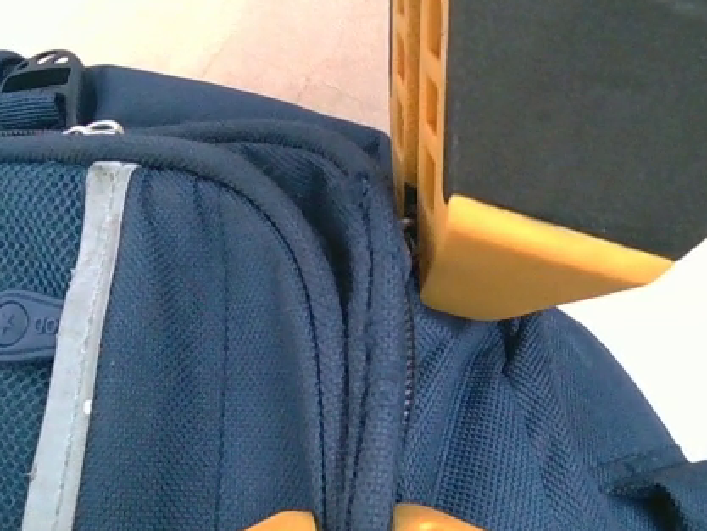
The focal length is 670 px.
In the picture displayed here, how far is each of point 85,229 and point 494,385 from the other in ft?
0.281

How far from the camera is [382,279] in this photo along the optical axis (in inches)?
4.31

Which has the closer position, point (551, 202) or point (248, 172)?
point (551, 202)

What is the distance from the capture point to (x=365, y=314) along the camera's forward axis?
108mm

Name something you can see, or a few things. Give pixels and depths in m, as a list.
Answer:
- backpack [202, 404]: 0.122 m

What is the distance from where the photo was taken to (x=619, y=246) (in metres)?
0.087

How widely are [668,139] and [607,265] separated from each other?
1.9 centimetres

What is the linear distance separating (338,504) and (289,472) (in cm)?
2.1

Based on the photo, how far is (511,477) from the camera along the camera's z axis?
112 millimetres

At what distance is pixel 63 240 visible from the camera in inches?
5.29

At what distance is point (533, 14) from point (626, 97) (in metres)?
0.014

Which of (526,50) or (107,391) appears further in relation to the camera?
(107,391)

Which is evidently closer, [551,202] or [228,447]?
[551,202]

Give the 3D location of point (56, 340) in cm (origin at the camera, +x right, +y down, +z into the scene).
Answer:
(-5.7, 1.4, 12.6)

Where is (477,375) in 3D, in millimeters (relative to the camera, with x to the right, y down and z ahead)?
(22, 20, 119)

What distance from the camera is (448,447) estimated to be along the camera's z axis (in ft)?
0.364

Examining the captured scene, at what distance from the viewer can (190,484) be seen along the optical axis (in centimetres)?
11.6

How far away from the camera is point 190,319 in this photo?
0.128 metres
